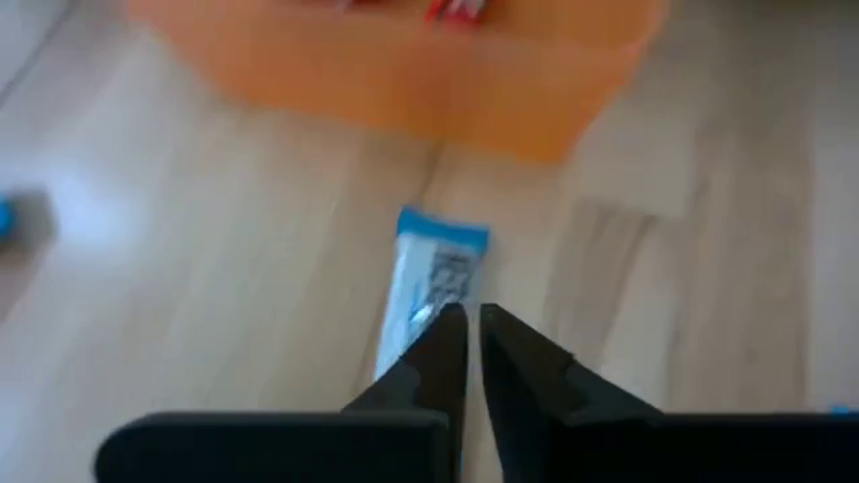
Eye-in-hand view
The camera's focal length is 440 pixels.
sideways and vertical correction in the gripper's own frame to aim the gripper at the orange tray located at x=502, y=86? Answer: right 0.011 metres, up 0.056 metres
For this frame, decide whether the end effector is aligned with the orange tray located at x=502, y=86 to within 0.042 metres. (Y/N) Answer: N
